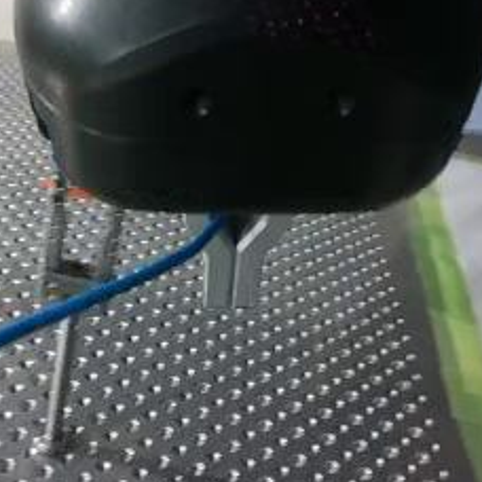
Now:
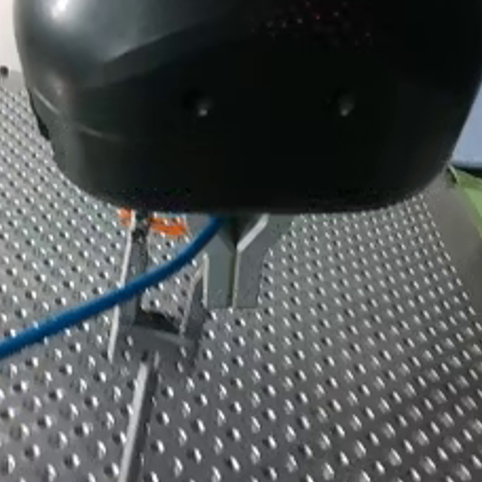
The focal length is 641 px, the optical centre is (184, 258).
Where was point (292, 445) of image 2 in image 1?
[208, 374]
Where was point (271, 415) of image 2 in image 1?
[193, 351]
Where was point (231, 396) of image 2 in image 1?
[159, 335]
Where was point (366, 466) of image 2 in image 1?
[269, 390]
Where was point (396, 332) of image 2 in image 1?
[312, 281]
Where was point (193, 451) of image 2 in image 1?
[121, 379]
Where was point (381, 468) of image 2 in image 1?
[281, 391]
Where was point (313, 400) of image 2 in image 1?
[231, 338]
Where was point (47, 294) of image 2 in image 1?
out of view
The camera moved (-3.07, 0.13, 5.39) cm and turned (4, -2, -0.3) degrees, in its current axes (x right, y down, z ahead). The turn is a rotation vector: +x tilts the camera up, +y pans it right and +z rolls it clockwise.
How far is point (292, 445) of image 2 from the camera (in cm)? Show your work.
In image 1: (208, 374)
Lens distortion: small
With the camera's turn undone = (208, 374) rotated by (-4, 2, 0.3) degrees = (230, 421)
Shift in x = 230 - 292 = -62 px
Pixels from centre = 230 - 184 = 46 px
Depth = (focal length * move right - pixels from centre * move ahead) / shift = (641 * (-3.07) - 46 * 5.39) / (-62) = (-1967.87 - 247.94) / (-62) = -2215.81 / (-62) = 35.7 cm
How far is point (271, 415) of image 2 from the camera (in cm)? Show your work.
In image 1: (193, 351)
Lens distortion: small
With the camera's turn undone = (193, 351) rotated by (-4, 2, 0.3) degrees = (215, 397)
Shift in x = 215 - 271 = -56 px
Pixels from centre = 215 - 184 = 31 px
Depth = (focal length * move right - pixels from centre * move ahead) / shift = (641 * (-3.07) - 31 * 5.39) / (-56) = (-1967.87 - 167.09) / (-56) = -2134.96 / (-56) = 38.1 cm
